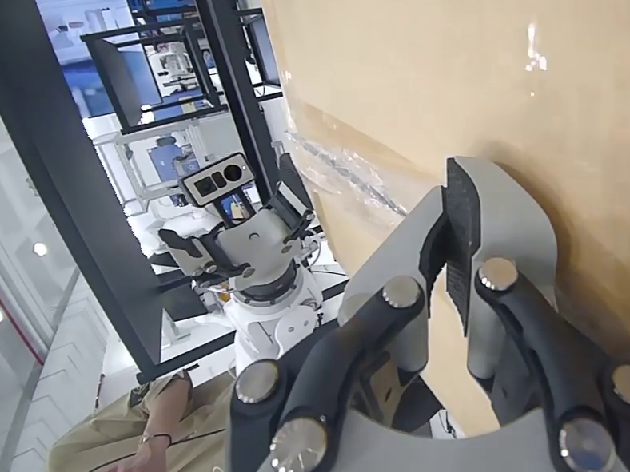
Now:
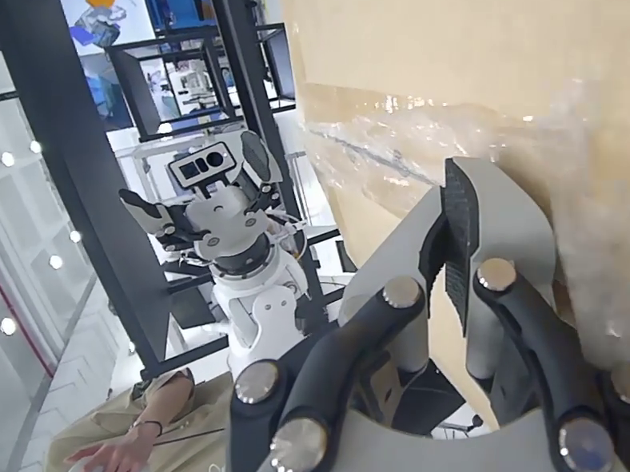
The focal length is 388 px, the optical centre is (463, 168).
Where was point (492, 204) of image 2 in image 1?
moved
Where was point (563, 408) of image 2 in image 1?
on the gripper
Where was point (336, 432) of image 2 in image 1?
on the gripper
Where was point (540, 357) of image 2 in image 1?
on the gripper
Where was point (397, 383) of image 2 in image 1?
on the gripper
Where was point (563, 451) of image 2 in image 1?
on the gripper
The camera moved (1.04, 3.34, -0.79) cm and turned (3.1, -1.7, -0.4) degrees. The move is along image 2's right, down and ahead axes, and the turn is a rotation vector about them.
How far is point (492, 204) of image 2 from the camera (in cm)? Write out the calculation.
Same point in image 1: it moved, so can't triangulate
Depth: about 9.2 cm
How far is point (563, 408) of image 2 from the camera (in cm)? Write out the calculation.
Same point in image 1: it moves with the camera, so can't triangulate
Depth: about 6.0 cm
